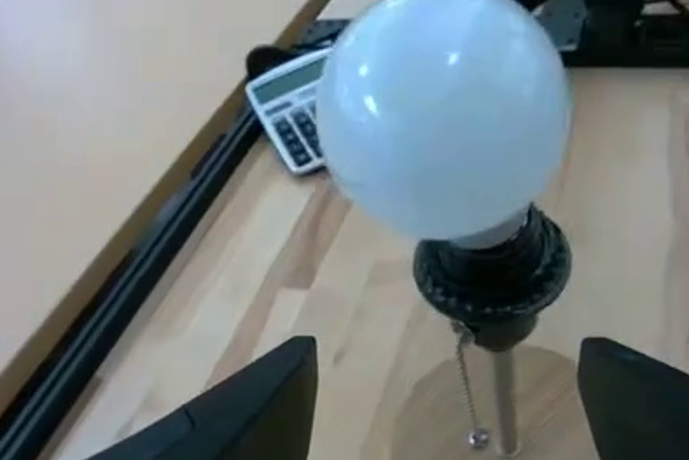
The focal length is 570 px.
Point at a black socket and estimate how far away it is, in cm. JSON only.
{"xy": [492, 275], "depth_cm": 18.6}
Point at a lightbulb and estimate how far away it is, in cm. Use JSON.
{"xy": [443, 112], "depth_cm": 11.9}
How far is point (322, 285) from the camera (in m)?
0.48
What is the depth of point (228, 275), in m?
0.51
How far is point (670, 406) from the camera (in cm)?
7.6
